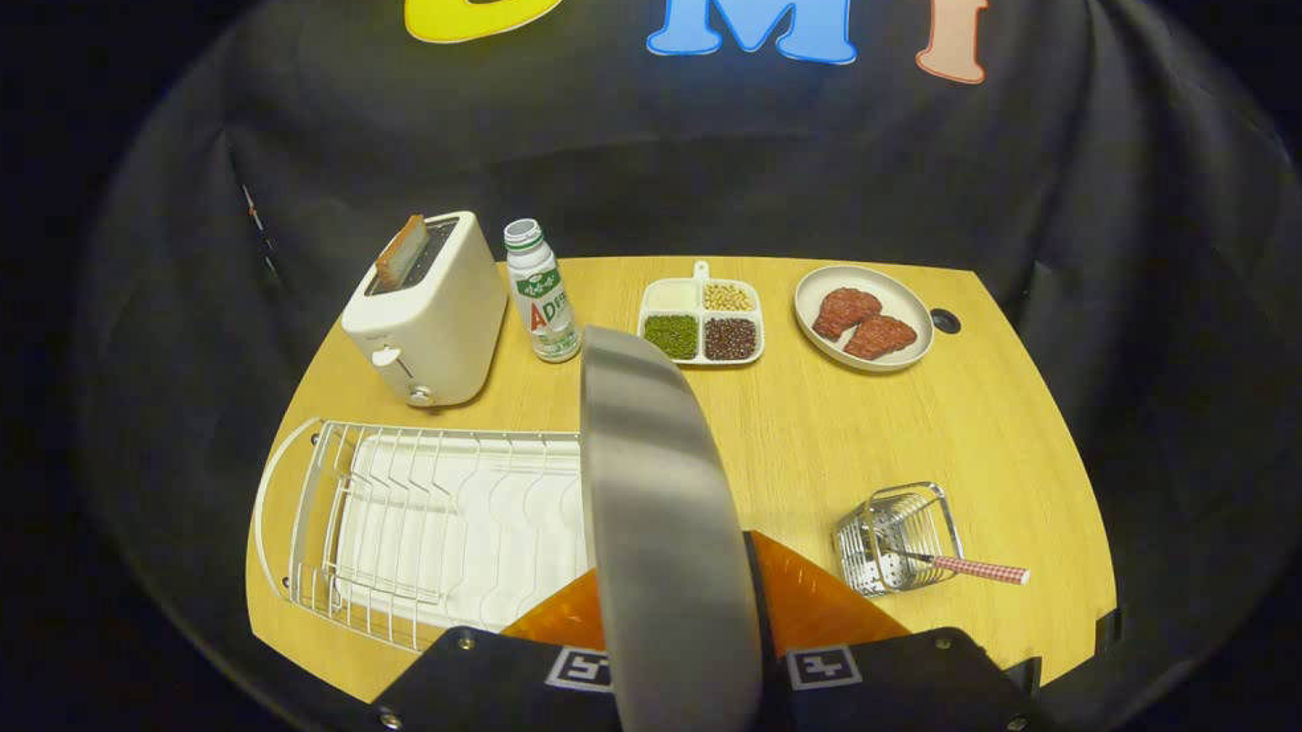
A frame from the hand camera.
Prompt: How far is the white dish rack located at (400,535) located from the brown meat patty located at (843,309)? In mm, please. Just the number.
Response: 631

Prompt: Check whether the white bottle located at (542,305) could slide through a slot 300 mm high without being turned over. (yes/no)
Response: Yes.

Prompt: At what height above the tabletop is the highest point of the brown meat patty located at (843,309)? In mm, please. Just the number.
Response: 22

